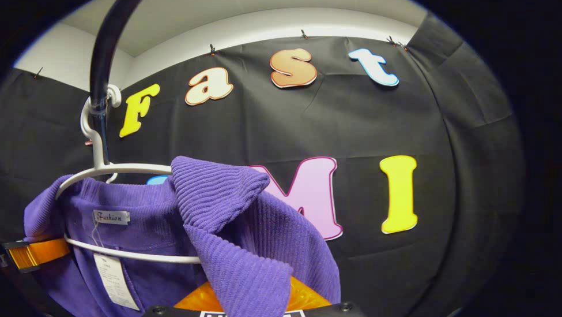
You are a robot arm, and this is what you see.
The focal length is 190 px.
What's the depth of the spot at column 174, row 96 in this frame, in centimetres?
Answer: 73.1cm.
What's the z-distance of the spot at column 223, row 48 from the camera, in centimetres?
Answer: It's roughly 79.9cm from the lens.
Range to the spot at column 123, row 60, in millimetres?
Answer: It's roughly 1263mm from the lens.
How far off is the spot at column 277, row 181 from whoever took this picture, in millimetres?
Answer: The depth is 565mm.
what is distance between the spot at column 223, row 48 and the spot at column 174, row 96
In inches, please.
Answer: I get 15.7in.
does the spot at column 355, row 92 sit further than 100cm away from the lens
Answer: no
